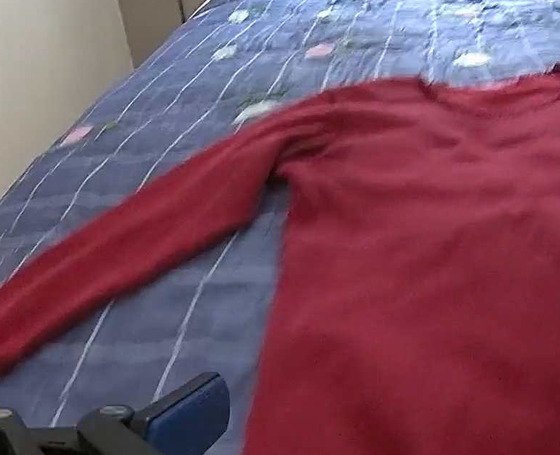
What is the distance between the camera and the blue checked quilt seen at (395, 38)? Answer in a sentence.
In this image, the depth of the blue checked quilt seen at (395, 38) is roughly 76.9 centimetres.
